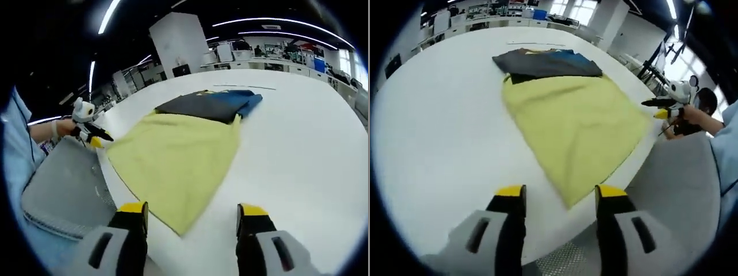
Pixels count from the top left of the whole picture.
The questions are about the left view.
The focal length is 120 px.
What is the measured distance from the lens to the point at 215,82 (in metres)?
0.567

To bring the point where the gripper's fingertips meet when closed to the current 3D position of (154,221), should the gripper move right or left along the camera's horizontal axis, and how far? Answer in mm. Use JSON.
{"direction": "left", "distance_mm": 57}

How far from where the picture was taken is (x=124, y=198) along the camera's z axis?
0.562 ft

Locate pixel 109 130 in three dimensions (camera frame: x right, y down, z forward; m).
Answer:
(-0.413, -0.088, 0.516)

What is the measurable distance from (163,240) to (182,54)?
3.148m

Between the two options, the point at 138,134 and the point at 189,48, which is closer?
the point at 138,134

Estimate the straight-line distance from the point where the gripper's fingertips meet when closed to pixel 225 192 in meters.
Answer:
0.030

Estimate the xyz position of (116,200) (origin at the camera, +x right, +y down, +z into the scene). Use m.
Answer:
(-0.132, 0.094, 0.172)

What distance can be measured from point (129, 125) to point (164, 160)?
321 mm

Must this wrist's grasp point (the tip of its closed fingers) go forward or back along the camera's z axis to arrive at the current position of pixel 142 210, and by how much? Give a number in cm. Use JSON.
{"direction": "back", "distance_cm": 4.0}

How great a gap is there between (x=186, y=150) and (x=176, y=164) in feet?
0.105

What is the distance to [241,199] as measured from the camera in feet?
0.388

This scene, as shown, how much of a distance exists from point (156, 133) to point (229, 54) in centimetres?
244.9

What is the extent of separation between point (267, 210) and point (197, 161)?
0.395ft

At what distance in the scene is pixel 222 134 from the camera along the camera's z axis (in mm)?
213

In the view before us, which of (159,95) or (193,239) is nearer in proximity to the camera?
(193,239)

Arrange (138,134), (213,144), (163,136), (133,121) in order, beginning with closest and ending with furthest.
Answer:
1. (213,144)
2. (163,136)
3. (138,134)
4. (133,121)

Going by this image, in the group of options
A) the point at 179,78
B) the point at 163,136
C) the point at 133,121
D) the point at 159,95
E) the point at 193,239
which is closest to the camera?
the point at 193,239

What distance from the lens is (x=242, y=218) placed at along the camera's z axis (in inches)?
2.86

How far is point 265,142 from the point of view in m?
0.170

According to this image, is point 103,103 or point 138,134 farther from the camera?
point 103,103

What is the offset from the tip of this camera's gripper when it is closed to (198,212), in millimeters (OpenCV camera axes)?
(-3, 19, -5)

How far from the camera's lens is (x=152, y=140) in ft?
0.912

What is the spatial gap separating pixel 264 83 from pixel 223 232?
1.861 feet

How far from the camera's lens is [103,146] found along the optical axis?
1.240 feet

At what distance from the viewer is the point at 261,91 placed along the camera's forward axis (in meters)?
0.350

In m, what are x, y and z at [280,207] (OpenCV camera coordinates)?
(0.097, 0.064, 0.091)
